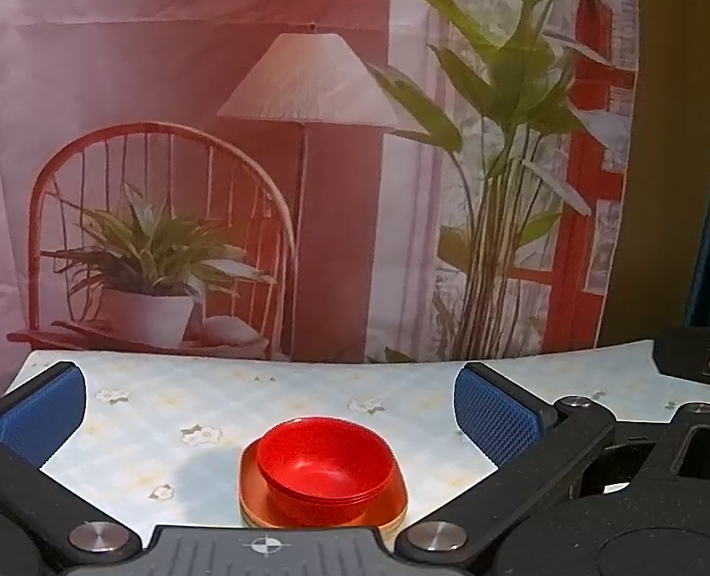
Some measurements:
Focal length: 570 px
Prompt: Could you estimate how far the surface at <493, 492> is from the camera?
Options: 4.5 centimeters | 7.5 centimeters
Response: 7.5 centimeters

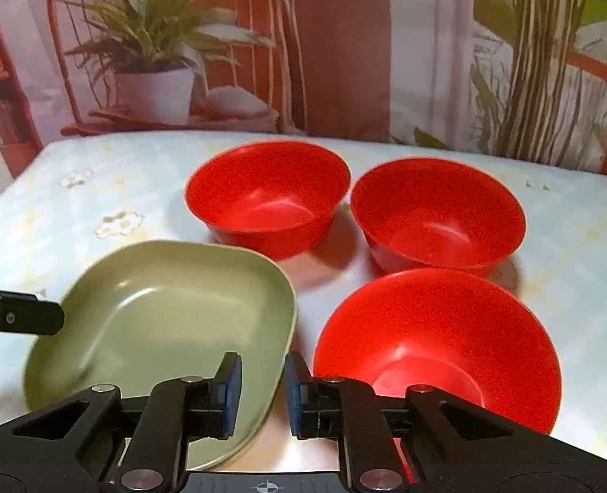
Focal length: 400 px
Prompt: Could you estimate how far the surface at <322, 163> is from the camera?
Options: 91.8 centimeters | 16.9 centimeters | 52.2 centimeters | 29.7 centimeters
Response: 29.7 centimeters

